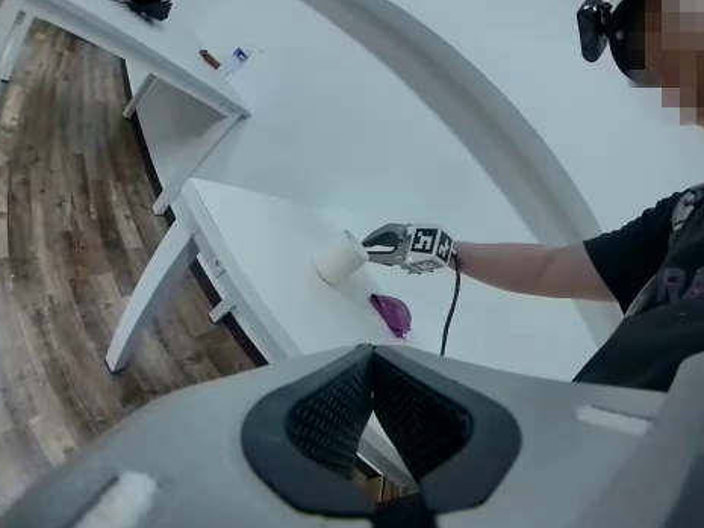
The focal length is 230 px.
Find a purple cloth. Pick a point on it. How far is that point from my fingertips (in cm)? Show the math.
Where the fingertips would meet: at (382, 338), depth ≈ 11.0 cm
Purple cloth: at (397, 313), depth ≈ 58.6 cm
Forward = object depth - fingertip depth = 58.6 - 11.0 = 47.6 cm
Right of the fingertips ≈ 7.2 cm
Down from the fingertips ≈ 16.2 cm
Distance = √(forward² + right² + down²) = √(47.6² + 7.2² + 16.2²) = 50.8 cm
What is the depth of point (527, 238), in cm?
73.4
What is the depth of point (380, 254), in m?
0.505
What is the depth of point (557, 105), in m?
0.565
